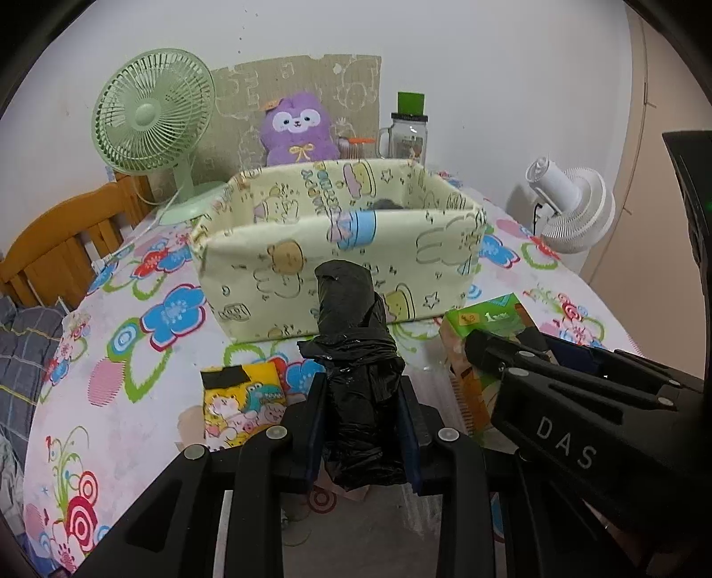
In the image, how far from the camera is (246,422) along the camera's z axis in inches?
5.02

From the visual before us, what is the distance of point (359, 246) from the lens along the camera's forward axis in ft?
0.508

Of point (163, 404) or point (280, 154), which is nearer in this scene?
point (163, 404)

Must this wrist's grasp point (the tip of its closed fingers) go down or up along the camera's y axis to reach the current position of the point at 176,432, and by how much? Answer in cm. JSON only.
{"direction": "down", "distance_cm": 5.0}

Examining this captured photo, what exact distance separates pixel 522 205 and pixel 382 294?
83.3 centimetres

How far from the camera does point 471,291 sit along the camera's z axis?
0.251 m

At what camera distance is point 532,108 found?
19.95 inches

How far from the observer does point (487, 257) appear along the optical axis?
11.74 inches

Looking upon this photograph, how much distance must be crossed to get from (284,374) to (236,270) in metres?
0.081

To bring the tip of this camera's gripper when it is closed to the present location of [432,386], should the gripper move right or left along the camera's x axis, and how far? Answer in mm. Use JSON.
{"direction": "right", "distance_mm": 51}

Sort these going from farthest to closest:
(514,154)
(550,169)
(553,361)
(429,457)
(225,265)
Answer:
(514,154) > (550,169) > (225,265) > (553,361) > (429,457)

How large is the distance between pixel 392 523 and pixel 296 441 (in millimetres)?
95

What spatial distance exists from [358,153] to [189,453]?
1.839 ft

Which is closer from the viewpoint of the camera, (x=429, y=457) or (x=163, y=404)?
(x=429, y=457)

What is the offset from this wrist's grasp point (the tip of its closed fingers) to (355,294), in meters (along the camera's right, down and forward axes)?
(-0.002, -0.042, -0.003)

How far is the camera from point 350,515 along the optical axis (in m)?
0.120

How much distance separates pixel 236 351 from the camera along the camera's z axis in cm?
20.1

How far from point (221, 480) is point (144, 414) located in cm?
15.8

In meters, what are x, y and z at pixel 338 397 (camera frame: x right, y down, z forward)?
(-0.008, 0.033, 0.100)

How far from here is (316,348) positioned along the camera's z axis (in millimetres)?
108

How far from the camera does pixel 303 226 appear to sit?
141mm

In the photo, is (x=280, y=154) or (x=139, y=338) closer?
(x=139, y=338)

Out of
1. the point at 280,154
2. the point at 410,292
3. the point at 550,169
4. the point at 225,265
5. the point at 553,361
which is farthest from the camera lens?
the point at 550,169

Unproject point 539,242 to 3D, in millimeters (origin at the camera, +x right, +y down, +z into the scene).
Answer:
(273, -104, 341)

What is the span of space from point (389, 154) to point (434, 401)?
1.558 ft

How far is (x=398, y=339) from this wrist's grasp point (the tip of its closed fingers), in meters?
0.086

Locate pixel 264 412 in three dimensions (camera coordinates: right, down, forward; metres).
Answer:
(-0.051, 0.055, 0.135)
